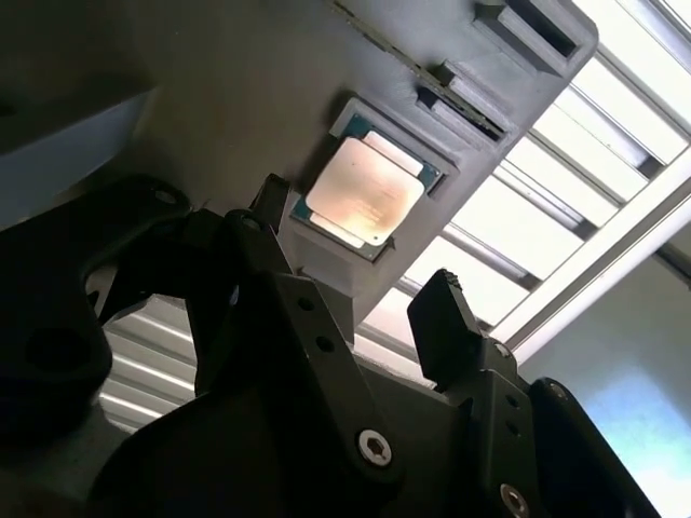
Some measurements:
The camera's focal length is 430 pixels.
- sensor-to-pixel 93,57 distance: 17 centimeters
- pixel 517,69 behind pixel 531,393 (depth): 7 centimeters
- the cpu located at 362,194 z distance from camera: 19 centimeters
